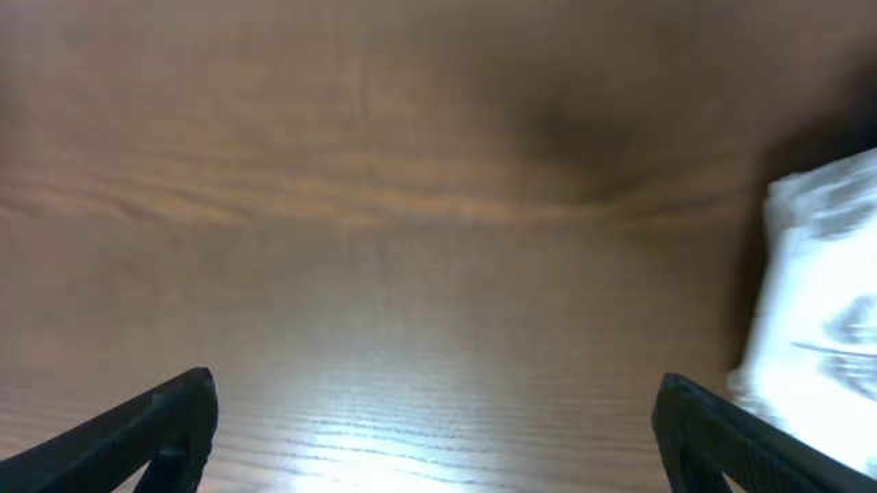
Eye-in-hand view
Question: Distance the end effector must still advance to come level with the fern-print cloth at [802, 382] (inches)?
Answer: 4.3 inches in the pointing direction.

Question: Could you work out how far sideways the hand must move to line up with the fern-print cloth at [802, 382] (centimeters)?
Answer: It comes to 19.1 centimeters to the right.

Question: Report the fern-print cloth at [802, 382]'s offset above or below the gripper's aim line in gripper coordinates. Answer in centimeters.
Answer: Move 9.0 centimeters down.

